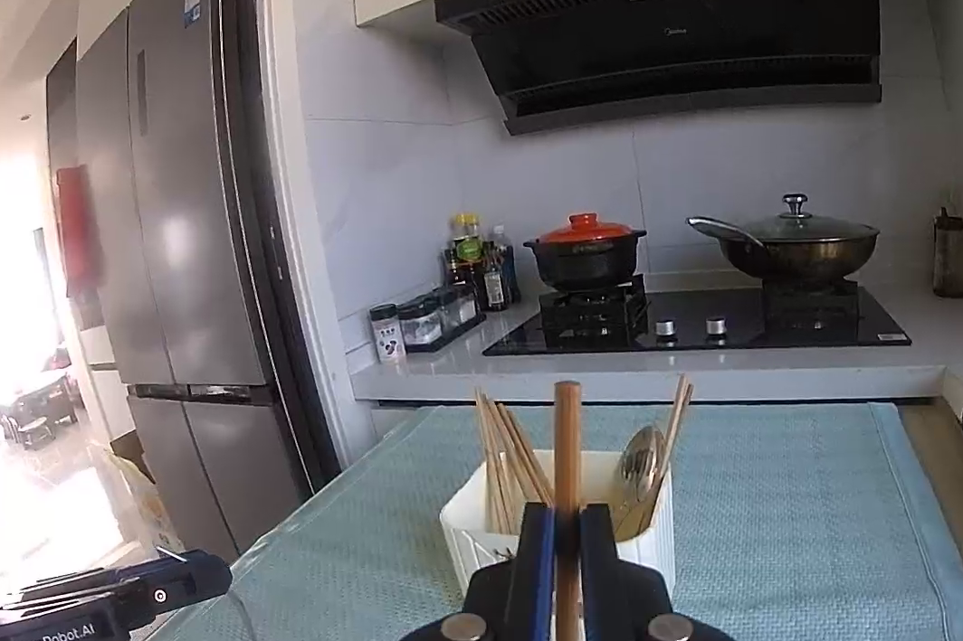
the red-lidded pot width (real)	20.2 cm
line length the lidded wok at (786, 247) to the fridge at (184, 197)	121.5 cm
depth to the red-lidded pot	105.2 cm
